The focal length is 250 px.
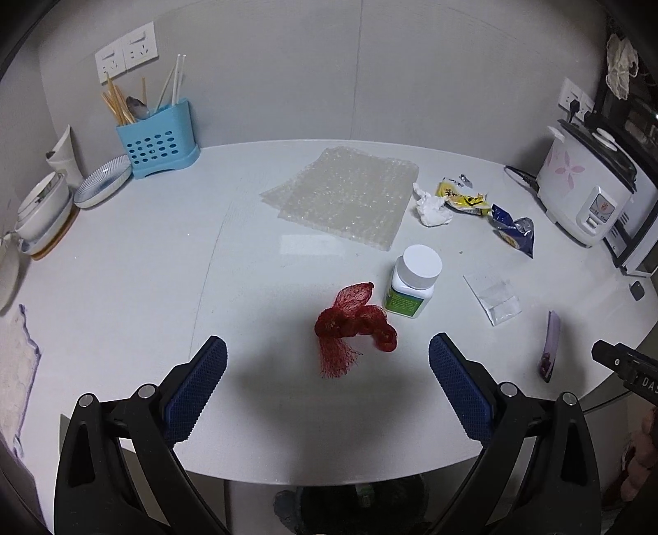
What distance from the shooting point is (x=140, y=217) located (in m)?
0.330

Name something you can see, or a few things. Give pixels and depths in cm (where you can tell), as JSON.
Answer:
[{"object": "crumpled red mesh net", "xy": [354, 325]}, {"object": "blue utensil holder", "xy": [158, 140], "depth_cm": 35.4}, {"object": "white pill bottle", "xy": [411, 286], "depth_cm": 20.9}]

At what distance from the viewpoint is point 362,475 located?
0.156 metres

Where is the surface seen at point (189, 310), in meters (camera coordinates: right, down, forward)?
(-0.147, 0.042, 0.241)

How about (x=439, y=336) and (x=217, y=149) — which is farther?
(x=217, y=149)

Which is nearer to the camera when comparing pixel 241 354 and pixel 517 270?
pixel 241 354

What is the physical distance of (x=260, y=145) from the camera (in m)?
0.460

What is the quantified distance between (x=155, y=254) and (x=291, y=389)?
0.820ft

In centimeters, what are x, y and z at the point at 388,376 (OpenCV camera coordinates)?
(5.5, 9.6, 21.0)

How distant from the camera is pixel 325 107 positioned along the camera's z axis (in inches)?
16.41

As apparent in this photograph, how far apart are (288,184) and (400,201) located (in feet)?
0.571

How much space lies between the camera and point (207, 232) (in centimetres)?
30.9

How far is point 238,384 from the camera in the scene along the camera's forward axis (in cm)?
20.0

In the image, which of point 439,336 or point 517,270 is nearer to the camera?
point 439,336

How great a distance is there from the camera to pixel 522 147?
44.1 cm

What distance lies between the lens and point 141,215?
33.4cm

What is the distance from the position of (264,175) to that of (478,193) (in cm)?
36.2

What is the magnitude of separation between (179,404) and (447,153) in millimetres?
611
